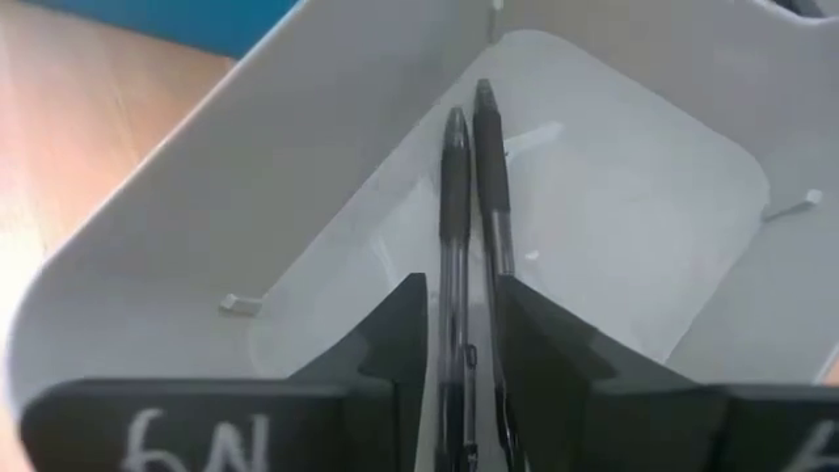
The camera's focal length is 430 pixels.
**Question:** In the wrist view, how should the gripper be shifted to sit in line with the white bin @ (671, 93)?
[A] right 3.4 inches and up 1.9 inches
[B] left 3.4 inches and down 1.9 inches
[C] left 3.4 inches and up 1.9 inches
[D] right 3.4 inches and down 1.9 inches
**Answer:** [A]

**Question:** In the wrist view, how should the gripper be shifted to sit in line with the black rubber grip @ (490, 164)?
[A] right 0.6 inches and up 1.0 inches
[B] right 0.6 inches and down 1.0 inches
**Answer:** [A]

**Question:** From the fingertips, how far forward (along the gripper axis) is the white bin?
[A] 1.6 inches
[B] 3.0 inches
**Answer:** [B]

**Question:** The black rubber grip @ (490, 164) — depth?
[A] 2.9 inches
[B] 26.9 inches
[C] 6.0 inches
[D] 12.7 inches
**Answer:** [C]

